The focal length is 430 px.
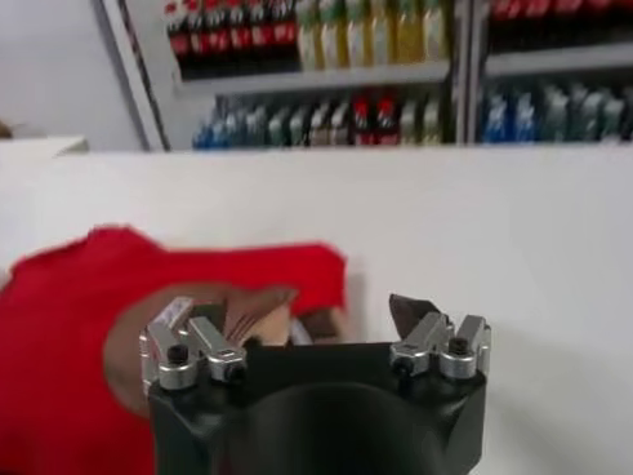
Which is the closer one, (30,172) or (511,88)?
(30,172)

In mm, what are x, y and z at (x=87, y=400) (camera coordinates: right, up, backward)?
(-140, -99, -258)

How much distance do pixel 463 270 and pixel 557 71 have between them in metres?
1.286

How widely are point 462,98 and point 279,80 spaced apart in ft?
1.791

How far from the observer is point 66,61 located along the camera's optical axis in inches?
85.19

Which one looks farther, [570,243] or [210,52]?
[210,52]

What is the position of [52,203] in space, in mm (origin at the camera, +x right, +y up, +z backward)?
(-327, 42, -529)

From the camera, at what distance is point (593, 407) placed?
0.717 feet

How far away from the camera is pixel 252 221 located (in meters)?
0.423

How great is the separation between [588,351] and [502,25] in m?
1.126

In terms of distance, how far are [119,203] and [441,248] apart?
0.370m

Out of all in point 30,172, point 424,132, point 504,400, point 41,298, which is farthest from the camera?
point 424,132

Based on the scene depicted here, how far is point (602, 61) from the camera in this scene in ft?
3.543

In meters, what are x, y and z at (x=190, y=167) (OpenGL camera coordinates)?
(-0.166, 0.092, -0.564)

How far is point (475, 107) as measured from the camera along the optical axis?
44.36 inches

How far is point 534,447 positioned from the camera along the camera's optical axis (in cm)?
20.6

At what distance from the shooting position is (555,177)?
1.352ft

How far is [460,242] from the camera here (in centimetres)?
35.0

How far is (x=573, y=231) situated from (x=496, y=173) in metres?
0.113

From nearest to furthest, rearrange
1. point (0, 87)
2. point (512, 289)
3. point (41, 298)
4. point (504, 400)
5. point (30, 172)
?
point (504, 400), point (512, 289), point (41, 298), point (30, 172), point (0, 87)

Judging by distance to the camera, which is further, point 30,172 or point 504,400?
point 30,172

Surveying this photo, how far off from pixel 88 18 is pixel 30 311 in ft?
7.192

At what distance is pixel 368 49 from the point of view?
123.6cm
